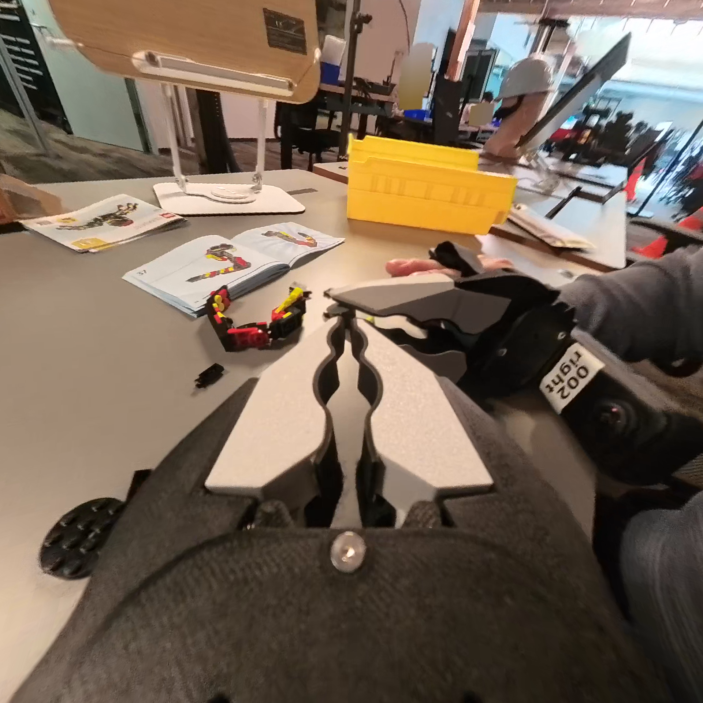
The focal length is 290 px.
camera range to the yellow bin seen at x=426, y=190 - 19.5 inches
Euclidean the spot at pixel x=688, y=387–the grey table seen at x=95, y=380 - 87.2 inches
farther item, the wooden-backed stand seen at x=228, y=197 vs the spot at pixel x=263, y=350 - the wooden-backed stand seen at x=228, y=197
